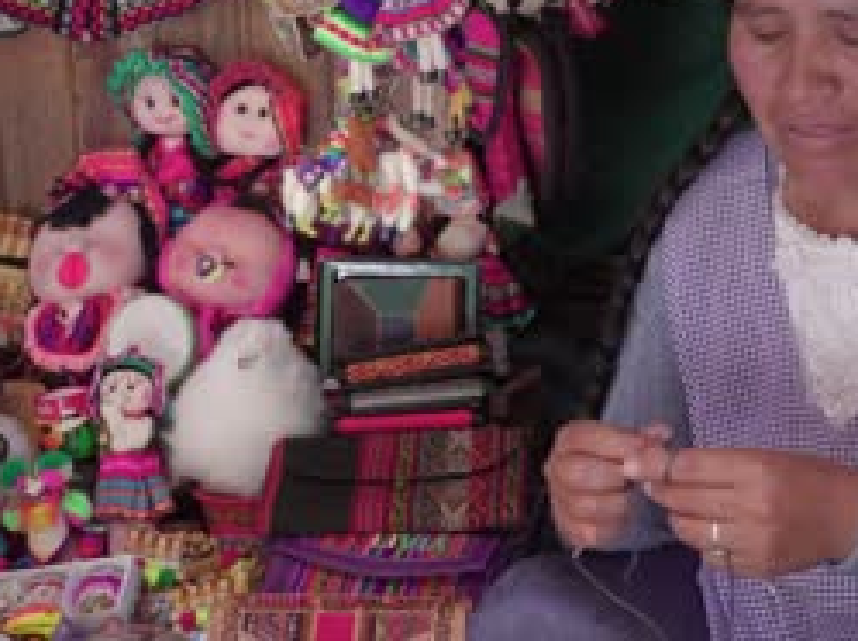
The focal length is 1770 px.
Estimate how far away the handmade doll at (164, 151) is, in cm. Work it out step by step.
Endpoints: (133, 49), (193, 212)
True size ≈ 25.5 cm
Apparent size = √((193 - 133)² + (212 - 49)²) = 174 px
Distance = focal length × true size / apparent size = 1770 × 25.5 / 174 = 259.4 cm
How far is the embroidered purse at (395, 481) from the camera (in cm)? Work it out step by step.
Endpoints: (264, 488), (526, 476)
True size ≈ 32.1 cm
Apparent size = √((526 - 264)² + (488 - 476)²) = 262 px
Distance = focal length × true size / apparent size = 1770 × 32.1 / 262 = 216.9 cm
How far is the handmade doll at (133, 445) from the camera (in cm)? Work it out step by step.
Endpoints: (134, 350), (133, 521)
True size ≈ 22.7 cm
Apparent size = √((134 - 133)² + (521 - 350)²) = 171 px
Distance = focal length × true size / apparent size = 1770 × 22.7 / 171 = 235.0 cm
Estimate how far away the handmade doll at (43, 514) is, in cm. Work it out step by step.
Endpoints: (49, 451), (49, 563)
True size ≈ 15.2 cm
Apparent size = 563 - 451 = 112 px
Distance = focal length × true size / apparent size = 1770 × 15.2 / 112 = 240.2 cm
